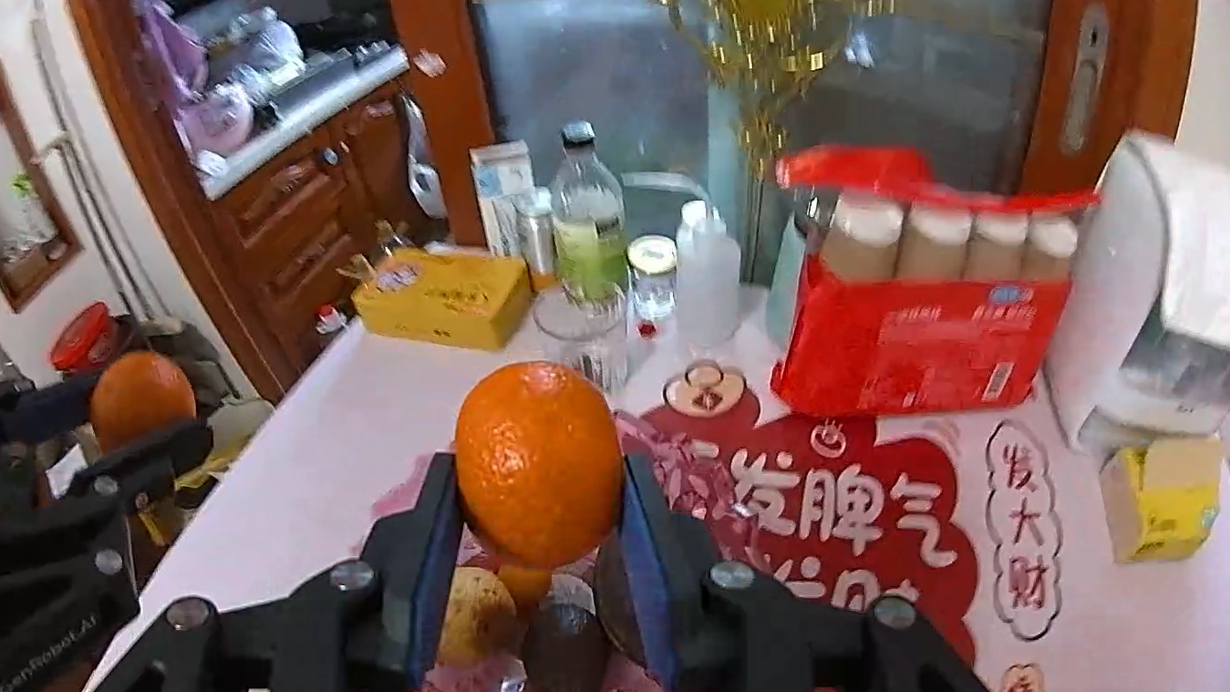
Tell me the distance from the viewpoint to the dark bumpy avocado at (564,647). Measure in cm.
30.1
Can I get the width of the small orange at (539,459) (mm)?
34
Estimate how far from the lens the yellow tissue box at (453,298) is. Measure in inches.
23.3
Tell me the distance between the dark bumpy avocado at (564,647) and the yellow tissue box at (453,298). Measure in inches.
15.1
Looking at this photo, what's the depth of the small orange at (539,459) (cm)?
10.6
